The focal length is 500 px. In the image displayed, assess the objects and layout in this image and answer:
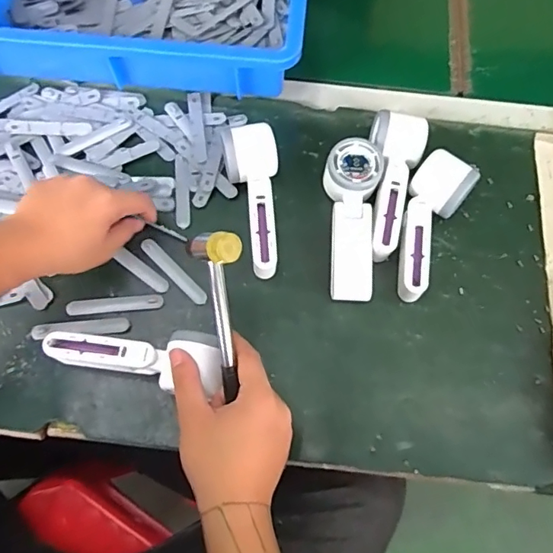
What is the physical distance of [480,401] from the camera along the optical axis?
1.606ft

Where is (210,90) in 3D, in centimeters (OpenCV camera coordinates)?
(-7.9, -22.4, 60.3)

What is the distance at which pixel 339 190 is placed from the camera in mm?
546

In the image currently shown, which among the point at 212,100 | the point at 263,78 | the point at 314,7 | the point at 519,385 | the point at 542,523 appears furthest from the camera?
the point at 542,523

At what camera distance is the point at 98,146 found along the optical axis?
0.584 metres

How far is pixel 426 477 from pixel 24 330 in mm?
420

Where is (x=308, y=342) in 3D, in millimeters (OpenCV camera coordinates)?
(32, 67, 513)

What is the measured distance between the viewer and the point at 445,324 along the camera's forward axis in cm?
52.2

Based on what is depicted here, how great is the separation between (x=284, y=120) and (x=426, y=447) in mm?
397

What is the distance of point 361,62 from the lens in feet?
2.851

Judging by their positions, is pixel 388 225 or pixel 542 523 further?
pixel 542 523

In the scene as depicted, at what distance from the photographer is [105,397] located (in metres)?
0.485

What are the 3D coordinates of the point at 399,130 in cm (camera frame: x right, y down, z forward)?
(13.5, -16.1, 55.3)

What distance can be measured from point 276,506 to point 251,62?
0.469 metres

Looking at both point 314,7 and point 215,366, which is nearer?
point 215,366

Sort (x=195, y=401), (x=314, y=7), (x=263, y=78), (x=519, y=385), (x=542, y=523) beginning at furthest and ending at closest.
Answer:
(x=542, y=523), (x=314, y=7), (x=263, y=78), (x=519, y=385), (x=195, y=401)

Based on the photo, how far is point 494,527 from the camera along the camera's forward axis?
47.39 inches

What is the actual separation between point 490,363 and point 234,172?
13.27 inches

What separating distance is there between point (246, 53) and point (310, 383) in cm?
34.0

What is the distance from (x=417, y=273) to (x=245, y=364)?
197 mm

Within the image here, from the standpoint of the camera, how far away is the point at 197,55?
529mm

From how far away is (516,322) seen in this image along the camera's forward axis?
0.522 m

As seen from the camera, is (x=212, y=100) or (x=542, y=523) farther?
(x=542, y=523)
